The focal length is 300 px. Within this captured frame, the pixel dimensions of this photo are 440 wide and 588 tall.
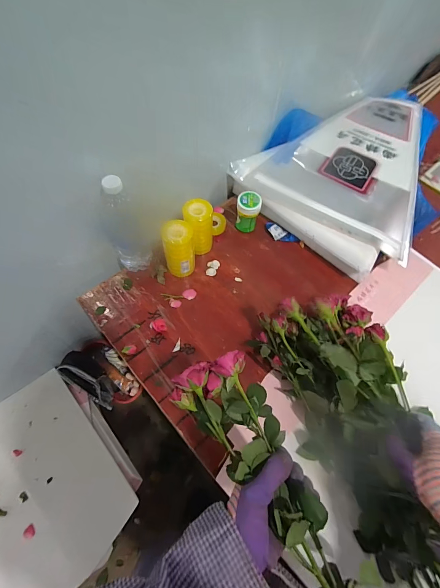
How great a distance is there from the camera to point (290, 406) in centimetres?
55.8

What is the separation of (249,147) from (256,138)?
0.087 ft

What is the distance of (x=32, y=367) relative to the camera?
2.513 feet

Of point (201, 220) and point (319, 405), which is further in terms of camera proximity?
point (201, 220)

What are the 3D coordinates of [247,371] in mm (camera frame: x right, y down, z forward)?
(54, 150, 582)

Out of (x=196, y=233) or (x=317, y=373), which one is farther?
(x=196, y=233)

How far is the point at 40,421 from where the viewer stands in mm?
757

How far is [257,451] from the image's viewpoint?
13.39 inches

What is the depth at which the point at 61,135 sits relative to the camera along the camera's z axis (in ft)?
1.458

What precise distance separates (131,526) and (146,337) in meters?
0.932

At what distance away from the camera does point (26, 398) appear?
2.588 feet

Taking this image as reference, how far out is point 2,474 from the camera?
683mm

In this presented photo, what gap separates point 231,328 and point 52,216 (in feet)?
1.245

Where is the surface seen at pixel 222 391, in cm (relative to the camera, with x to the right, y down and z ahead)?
(0.3, 12.2, 38.0)

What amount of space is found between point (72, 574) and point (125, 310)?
1.772 feet

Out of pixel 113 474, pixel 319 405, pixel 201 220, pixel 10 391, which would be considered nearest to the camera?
pixel 319 405

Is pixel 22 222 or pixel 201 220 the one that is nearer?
pixel 22 222

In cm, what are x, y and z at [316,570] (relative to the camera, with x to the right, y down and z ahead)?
(10.5, 29.9, 32.6)

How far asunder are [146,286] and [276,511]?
18.40 inches

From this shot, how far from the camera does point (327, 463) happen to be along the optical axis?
1.699 ft

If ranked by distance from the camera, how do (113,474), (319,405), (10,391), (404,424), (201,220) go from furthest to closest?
(10,391) > (113,474) > (201,220) > (319,405) > (404,424)

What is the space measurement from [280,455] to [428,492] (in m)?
0.184

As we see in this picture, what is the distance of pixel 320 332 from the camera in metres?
0.550
